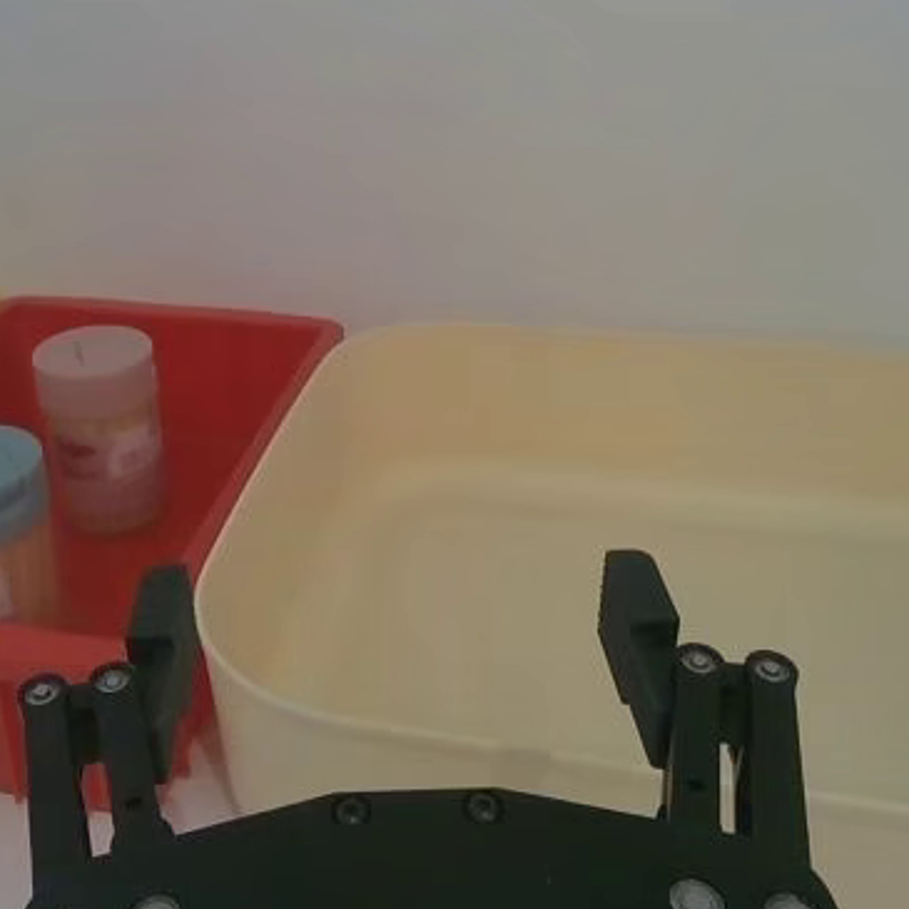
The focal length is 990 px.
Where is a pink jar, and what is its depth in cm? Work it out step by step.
Position in the image: (98, 367)
Opposite edges: (89, 326), (118, 531)
Size in the image = sqrt((118 - 89)**2 + (531 - 326)**2) = 207 px
Physical size ~ 8.8 cm
Depth = focal length * physical size / size in the image = 990 * 8.8 / 207 = 42.1 cm
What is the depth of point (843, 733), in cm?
32.7
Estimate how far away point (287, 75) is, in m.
0.503
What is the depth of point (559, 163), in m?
0.492
